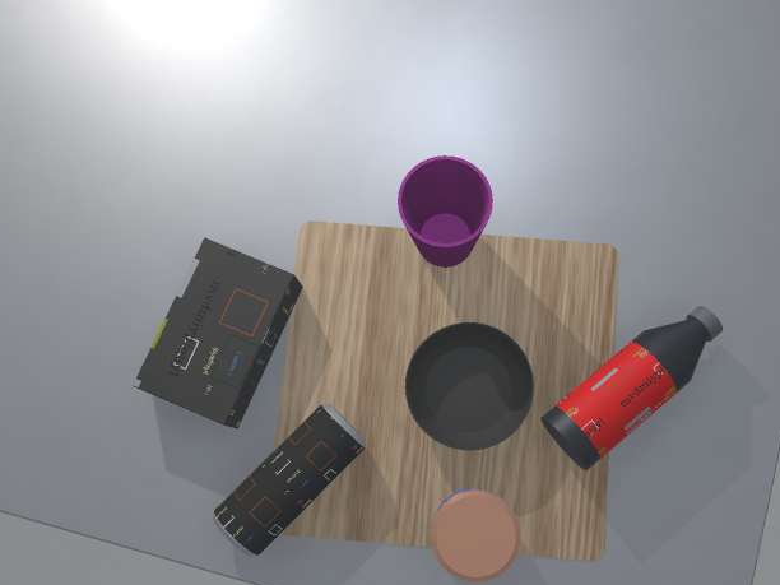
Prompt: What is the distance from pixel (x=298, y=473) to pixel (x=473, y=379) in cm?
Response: 17.3

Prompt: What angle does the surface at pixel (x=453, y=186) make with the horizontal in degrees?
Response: 84

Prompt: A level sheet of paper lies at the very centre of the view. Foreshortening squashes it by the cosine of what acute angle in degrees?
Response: 14

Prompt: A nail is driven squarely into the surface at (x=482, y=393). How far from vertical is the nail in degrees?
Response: 0

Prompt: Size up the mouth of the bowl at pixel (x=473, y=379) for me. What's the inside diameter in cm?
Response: 10.7

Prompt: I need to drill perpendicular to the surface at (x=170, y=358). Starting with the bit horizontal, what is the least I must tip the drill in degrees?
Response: 90

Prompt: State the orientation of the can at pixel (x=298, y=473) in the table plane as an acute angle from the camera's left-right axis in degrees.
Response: 45

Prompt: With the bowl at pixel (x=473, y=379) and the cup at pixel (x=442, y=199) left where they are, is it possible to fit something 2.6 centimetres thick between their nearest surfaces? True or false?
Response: True.

